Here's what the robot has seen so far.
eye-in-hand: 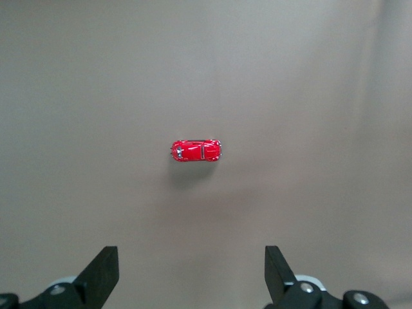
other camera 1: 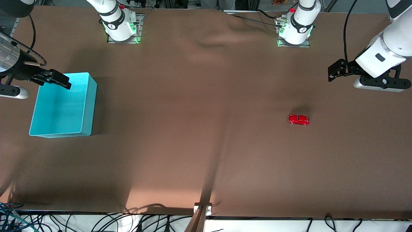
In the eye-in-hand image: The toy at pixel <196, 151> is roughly 0.043 meters across.
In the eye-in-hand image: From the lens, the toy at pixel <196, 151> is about 0.532 meters away.
